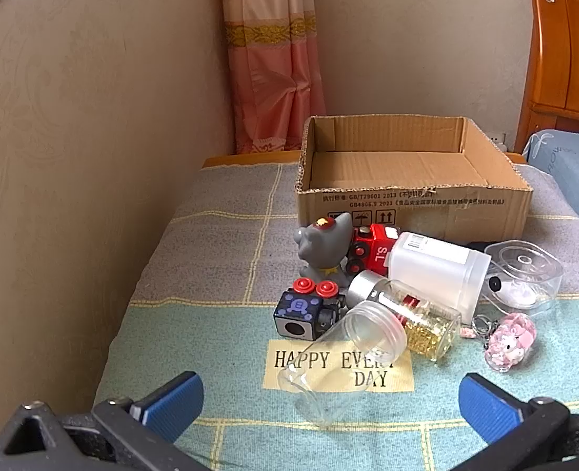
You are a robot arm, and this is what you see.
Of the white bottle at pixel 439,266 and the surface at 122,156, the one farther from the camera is the surface at 122,156.
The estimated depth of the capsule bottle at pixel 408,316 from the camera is 0.284 metres.
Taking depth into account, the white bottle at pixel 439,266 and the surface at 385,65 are 1.069 metres apart.
